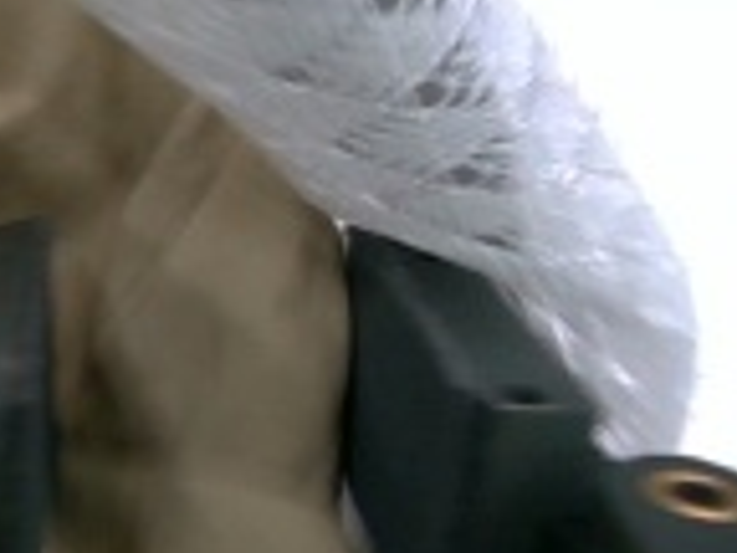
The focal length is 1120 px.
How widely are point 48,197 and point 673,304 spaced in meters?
0.072

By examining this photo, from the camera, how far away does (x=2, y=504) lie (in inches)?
2.88

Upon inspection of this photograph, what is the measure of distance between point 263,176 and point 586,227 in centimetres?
3.3

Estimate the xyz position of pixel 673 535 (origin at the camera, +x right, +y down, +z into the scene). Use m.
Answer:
(0.018, 0.016, 0.073)

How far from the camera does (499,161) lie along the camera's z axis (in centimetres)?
9.4

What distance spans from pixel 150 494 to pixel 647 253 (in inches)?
2.01

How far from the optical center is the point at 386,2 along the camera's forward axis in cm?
8.1

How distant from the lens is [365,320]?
4.03 inches

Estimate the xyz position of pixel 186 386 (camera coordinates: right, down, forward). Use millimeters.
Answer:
(-18, 11, 110)

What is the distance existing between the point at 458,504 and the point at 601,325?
2.9 cm

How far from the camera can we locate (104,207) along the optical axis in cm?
13.0

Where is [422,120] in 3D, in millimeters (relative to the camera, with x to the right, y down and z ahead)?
(4, -12, 89)

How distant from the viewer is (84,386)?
0.116 metres

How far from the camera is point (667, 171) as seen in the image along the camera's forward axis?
0.231m

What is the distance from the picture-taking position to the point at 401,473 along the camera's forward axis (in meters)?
0.093

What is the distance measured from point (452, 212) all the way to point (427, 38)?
0.018m

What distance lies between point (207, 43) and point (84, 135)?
2.26 inches

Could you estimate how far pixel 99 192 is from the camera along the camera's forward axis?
0.437 ft
